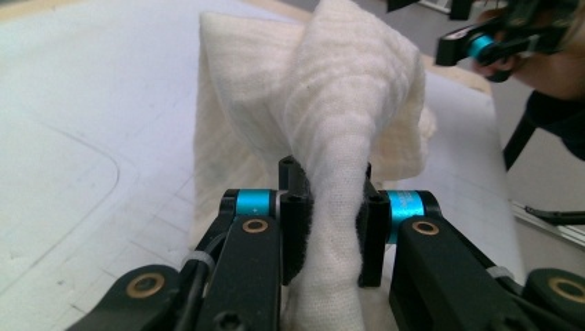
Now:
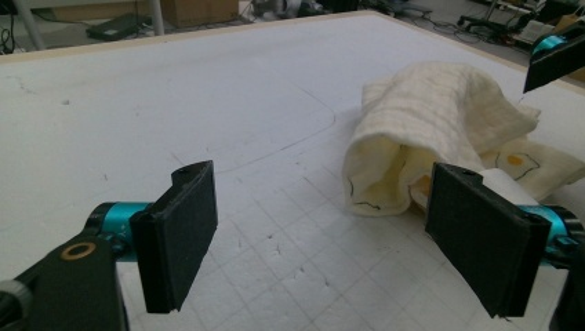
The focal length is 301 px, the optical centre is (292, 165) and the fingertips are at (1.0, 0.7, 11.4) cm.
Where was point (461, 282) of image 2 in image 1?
out of view
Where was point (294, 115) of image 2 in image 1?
[53, 187]
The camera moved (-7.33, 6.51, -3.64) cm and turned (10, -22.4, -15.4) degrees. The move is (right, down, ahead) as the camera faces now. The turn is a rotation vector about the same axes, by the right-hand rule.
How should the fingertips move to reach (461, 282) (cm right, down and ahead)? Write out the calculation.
In image 1: out of view, so can't triangulate
Depth ≈ 16.0 cm
Right of the camera = (x - centre x) * depth / focal length = (461 - 292) * 16.0 / 301 = 9.0 cm
Down from the camera = (y - centre y) * depth / focal length = (282 - 165) * 16.0 / 301 = 6.2 cm
From the fingertips = (right, down, depth) - fingertips = (9.0, 6.2, 16.0) - (1.0, 0.7, 11.4) = (8.0, 5.5, 4.6) cm
Is that point where the fingertips would close? no
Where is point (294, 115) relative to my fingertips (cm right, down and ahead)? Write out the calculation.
In image 1: (53, 187)
Lens distortion: small
Corrected for the turn = (53, 187) rotated by (-10, 22.4, 15.4) degrees = (199, 192)
Parallax in x = 199 - 294 = -95 px
Pixels from centre = 199 - 292 = -93 px
Depth = (focal length * move right - pixels from centre * move ahead) / parallax = (301 * (-7.33) - (-93) * (-3.64)) / (-95) = (-2206.33 - 338.52) / (-95) = -2544.85 / (-95) = 26.8 cm
Right of the camera = (x - centre x) * depth / focal length = (294 - 292) * 26.8 / 301 = 0.2 cm
Down from the camera = (y - centre y) * depth / focal length = (115 - 165) * 26.8 / 301 = -4.5 cm
From the fingertips = (right, down, depth) - fingertips = (0.2, -4.5, 26.8) - (1.0, 0.7, 11.4) = (-0.8, -5.2, 15.4) cm
Is that point where the fingertips would close? no
